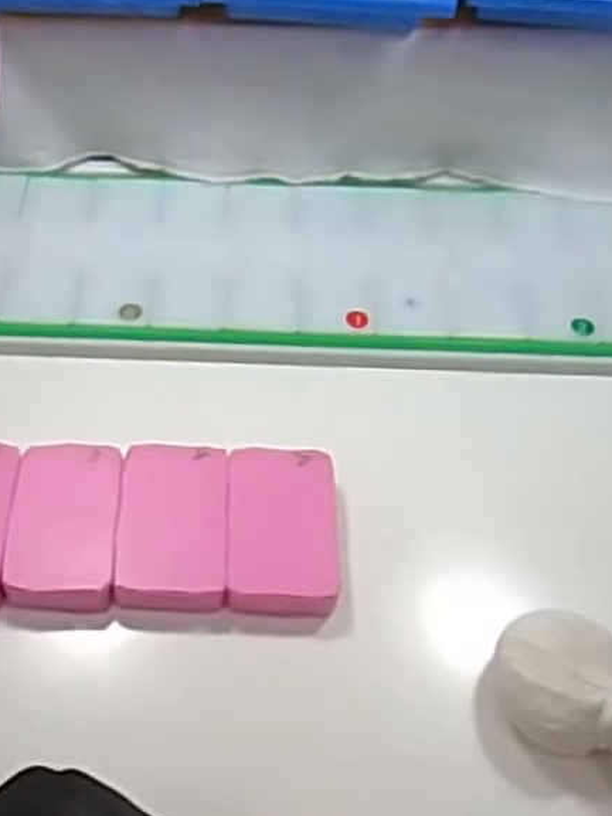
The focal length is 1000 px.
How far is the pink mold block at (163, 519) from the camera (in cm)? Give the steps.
Endpoints: (170, 445), (170, 611)
True size ≈ 7.0 cm
Size in the image = 611 − 445 = 166 px
Depth = focal length × true size / size in the image = 1000 × 7.0 / 166 = 42.2 cm
